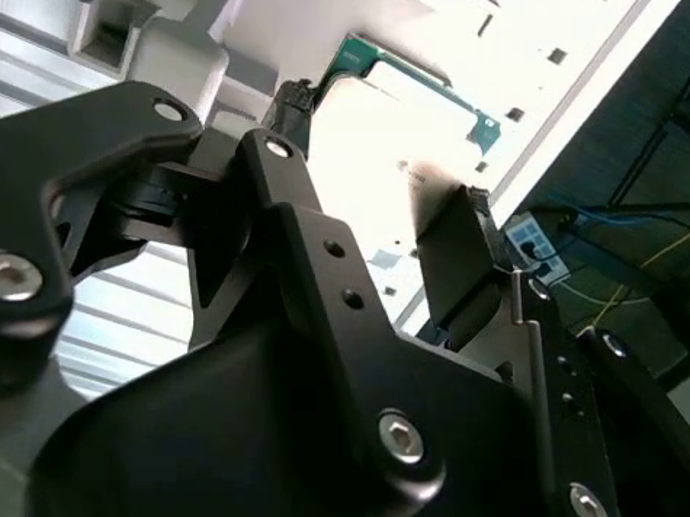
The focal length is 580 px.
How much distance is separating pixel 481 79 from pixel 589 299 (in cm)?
134.9

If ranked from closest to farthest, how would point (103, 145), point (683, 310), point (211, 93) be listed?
point (103, 145)
point (211, 93)
point (683, 310)

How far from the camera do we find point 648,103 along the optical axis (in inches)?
47.60

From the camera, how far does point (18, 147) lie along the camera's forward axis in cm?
8.0

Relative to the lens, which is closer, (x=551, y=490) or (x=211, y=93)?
(x=551, y=490)

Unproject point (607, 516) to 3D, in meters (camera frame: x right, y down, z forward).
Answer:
(0.035, 0.034, 0.075)

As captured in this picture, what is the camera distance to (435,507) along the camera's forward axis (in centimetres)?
7.1

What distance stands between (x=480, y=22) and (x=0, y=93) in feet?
0.920

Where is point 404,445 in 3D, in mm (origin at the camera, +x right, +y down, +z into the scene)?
(7, 22, 67)

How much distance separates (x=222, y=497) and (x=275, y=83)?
296 millimetres

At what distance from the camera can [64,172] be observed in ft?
0.264

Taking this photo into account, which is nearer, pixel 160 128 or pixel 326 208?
pixel 160 128

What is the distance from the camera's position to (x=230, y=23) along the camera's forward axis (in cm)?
31.2

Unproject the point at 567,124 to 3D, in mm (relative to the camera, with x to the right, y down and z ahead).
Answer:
(138, -83, 360)

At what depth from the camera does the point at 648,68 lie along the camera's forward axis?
45.93 inches

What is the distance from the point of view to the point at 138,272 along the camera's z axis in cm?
42.5

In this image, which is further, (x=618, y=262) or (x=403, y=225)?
(x=618, y=262)

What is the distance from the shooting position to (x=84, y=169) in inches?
3.30

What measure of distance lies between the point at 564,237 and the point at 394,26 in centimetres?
121.1

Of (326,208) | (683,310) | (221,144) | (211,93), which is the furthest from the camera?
(683,310)

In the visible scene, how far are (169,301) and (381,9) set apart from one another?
263 mm

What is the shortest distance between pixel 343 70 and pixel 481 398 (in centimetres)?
8.4

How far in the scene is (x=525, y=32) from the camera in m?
0.328
